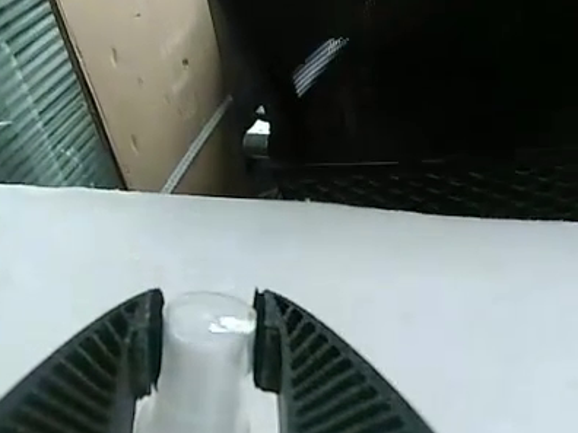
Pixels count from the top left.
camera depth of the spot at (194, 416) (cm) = 13
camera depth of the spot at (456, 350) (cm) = 33
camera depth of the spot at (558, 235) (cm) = 39
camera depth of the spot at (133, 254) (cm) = 42
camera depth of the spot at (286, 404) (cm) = 11
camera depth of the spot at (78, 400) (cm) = 10
